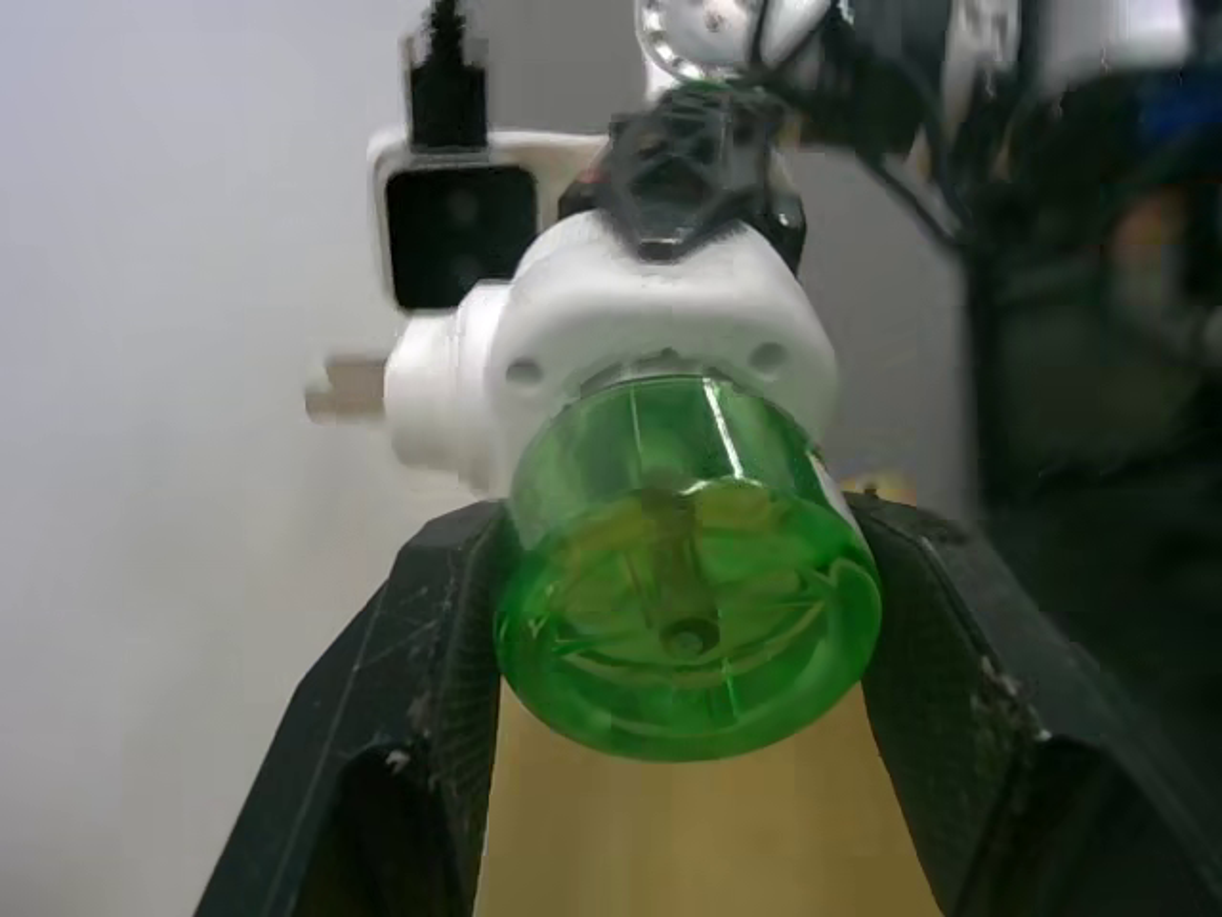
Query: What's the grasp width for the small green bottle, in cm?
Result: Measured across, the small green bottle comes to 3.6 cm.
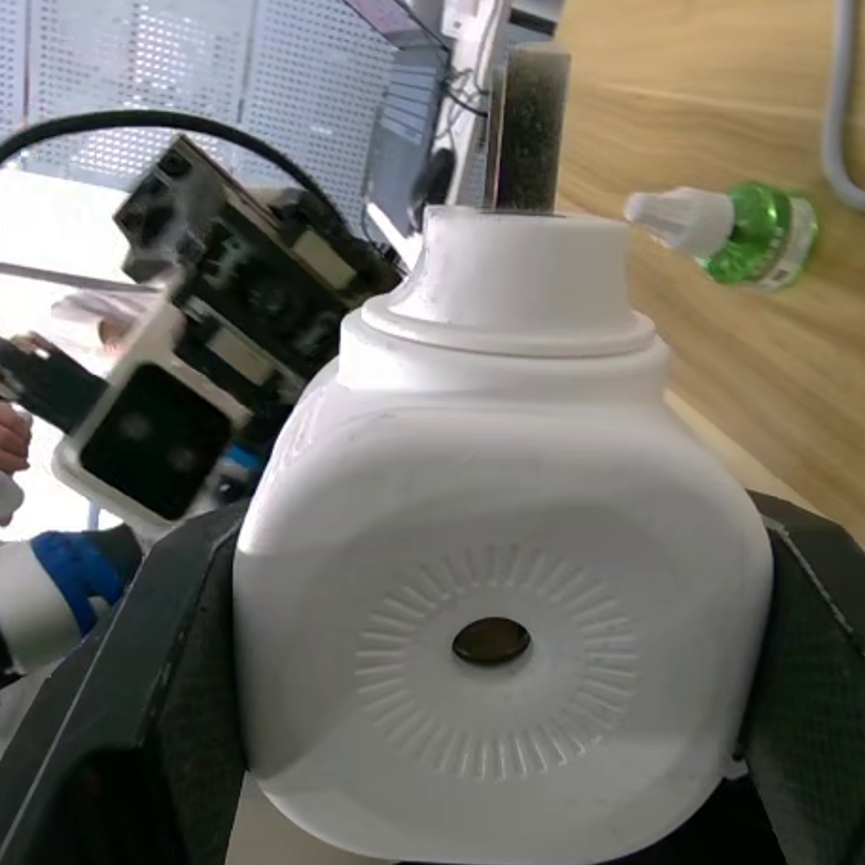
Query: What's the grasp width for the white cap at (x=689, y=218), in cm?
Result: Measured across, the white cap at (x=689, y=218) comes to 2.5 cm.
